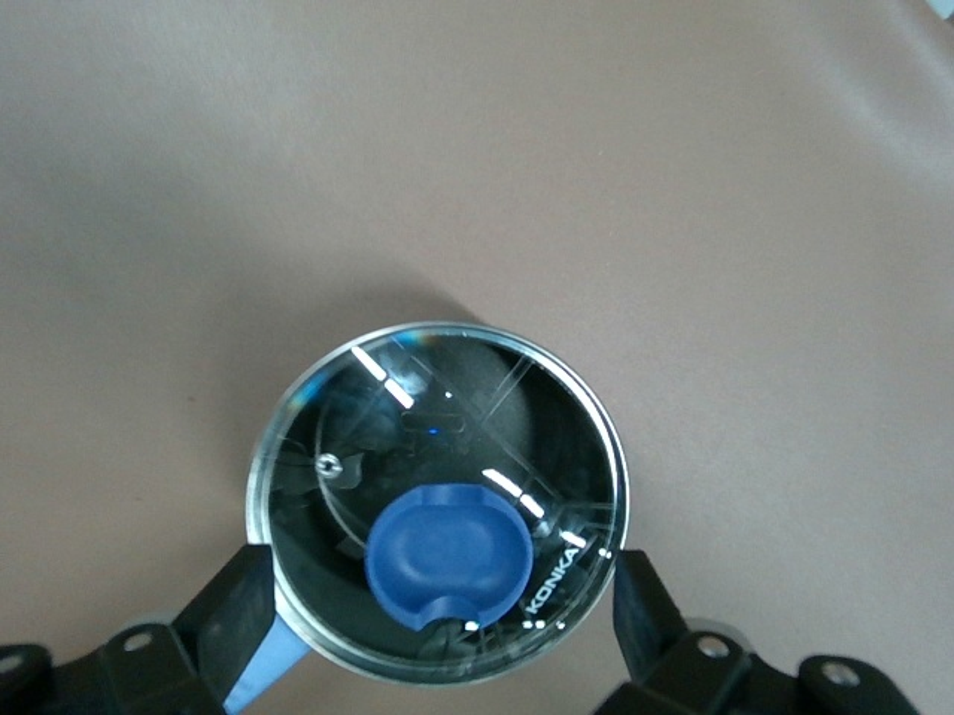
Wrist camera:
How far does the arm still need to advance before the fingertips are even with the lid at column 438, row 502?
Roughly 46 mm.
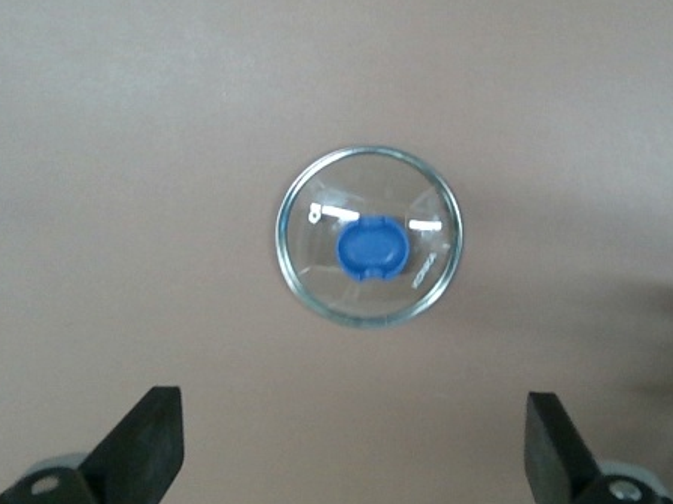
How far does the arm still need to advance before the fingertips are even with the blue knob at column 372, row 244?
Roughly 331 mm.
